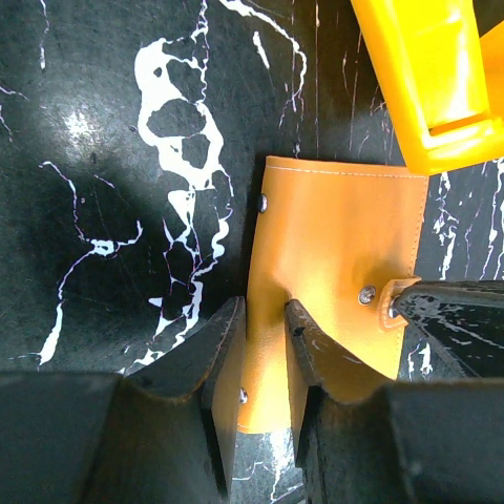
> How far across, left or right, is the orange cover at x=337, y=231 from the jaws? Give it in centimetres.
right by 2.7
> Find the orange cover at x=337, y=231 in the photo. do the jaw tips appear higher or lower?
lower
